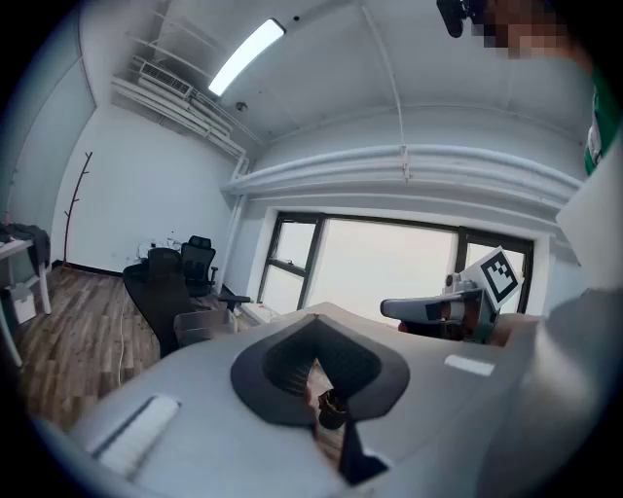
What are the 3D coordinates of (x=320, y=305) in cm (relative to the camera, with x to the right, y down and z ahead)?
(6.4, 57.5, 131.2)

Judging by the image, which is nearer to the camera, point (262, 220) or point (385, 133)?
point (385, 133)

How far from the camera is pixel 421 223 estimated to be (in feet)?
4.425

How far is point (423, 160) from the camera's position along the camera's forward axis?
2.642 ft

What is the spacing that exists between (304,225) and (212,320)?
1.744m

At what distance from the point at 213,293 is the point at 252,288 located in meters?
0.861

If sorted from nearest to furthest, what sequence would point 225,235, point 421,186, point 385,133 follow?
1. point 421,186
2. point 385,133
3. point 225,235

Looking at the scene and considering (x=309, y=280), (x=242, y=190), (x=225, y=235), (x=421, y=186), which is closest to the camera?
(x=421, y=186)

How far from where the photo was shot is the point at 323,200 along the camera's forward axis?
174.9 centimetres

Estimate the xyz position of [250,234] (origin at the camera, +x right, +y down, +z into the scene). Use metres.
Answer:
(-1.120, -0.173, 2.482)

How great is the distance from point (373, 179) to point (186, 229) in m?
2.931

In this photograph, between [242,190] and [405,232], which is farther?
[242,190]

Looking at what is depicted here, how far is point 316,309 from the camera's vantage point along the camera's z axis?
3.931 ft

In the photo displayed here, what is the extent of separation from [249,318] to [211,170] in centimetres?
271.6

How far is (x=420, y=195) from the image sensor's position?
1.156 metres

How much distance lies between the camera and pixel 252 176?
70.81 inches

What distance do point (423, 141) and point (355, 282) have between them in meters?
1.758

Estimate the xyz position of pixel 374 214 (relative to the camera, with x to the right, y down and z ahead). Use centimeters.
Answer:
(68.2, -34.1, 157.3)

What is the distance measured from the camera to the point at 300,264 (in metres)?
2.191

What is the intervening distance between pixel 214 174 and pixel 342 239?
8.671 feet

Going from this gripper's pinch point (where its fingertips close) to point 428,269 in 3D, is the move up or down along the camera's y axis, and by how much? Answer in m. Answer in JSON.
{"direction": "down", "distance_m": 0.210}

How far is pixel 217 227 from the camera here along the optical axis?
259.7cm

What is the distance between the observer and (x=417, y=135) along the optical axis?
1.169 m

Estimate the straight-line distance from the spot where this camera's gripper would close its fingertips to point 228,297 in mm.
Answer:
1137

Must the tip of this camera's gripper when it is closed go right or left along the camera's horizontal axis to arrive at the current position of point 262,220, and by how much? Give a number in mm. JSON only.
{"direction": "left", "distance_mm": 867}

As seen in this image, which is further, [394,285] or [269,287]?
[269,287]

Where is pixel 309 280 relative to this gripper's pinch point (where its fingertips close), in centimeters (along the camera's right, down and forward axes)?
(-7.3, 43.9, 185.3)
